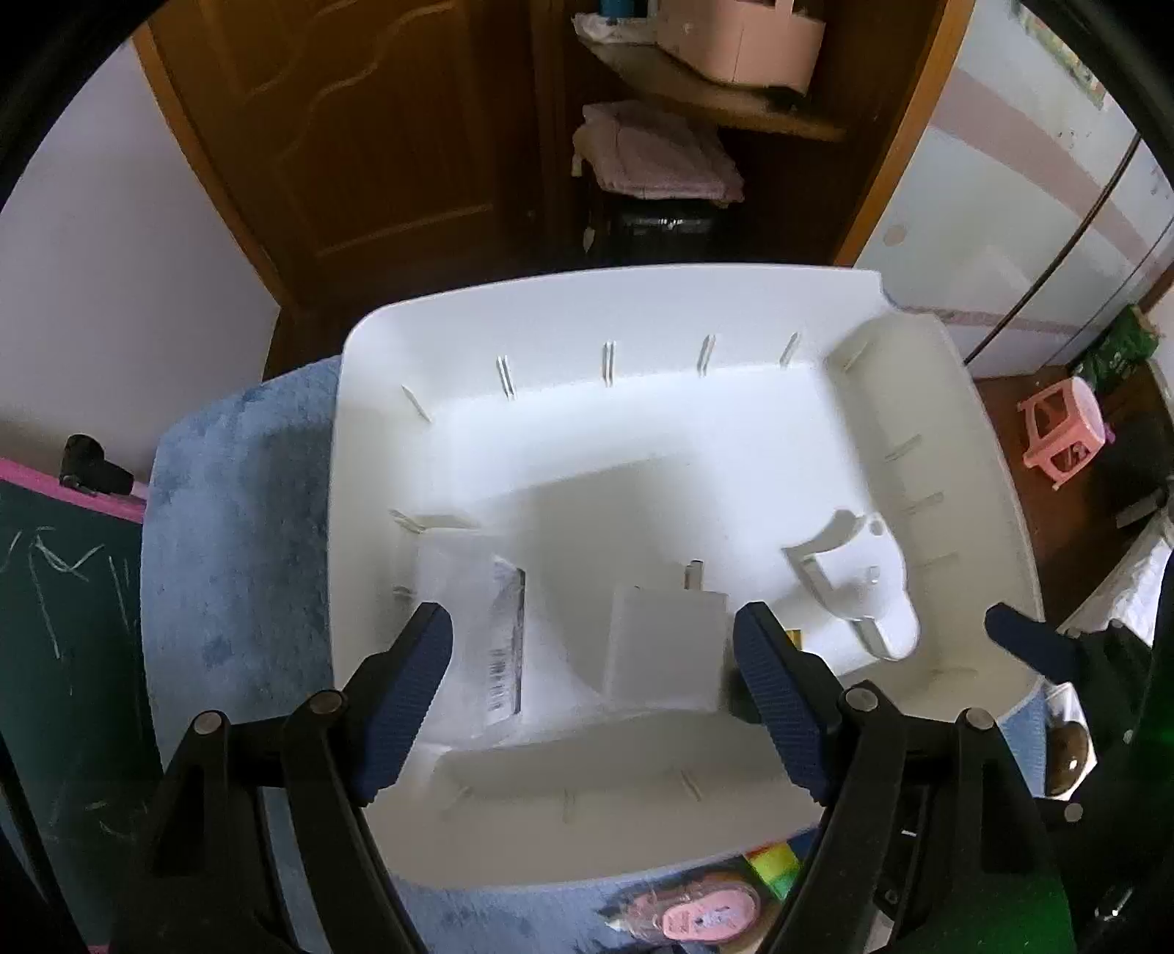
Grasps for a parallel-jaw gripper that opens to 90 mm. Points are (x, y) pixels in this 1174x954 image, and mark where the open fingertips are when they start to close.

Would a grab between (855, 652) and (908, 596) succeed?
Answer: Yes

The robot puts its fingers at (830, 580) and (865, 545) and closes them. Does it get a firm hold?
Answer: No

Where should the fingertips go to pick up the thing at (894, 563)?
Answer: [[834, 529], [894, 666]]

